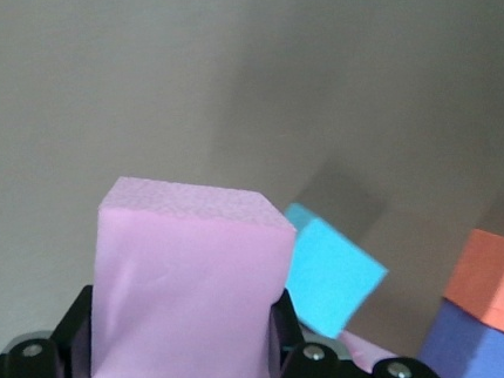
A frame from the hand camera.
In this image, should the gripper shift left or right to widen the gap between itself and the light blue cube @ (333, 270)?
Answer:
Left.
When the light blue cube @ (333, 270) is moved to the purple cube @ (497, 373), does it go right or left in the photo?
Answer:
Right.
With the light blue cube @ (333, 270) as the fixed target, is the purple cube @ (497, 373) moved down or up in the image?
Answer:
Up.
